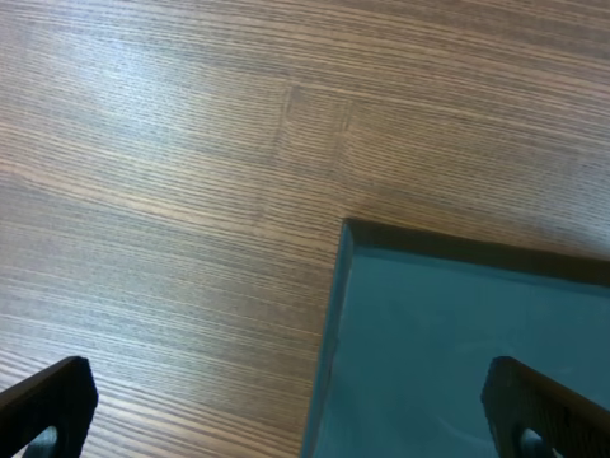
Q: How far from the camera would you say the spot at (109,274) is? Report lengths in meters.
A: 0.270 meters.
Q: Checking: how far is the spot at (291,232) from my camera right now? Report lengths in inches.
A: I'd estimate 10.2 inches.
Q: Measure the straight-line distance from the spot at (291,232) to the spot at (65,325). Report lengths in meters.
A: About 0.172 meters, straight-line.
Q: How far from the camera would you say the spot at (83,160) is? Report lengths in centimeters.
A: Roughly 25.8 centimeters.
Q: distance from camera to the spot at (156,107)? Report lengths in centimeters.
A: Close to 25.0 centimeters.
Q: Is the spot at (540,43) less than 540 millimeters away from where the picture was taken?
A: yep
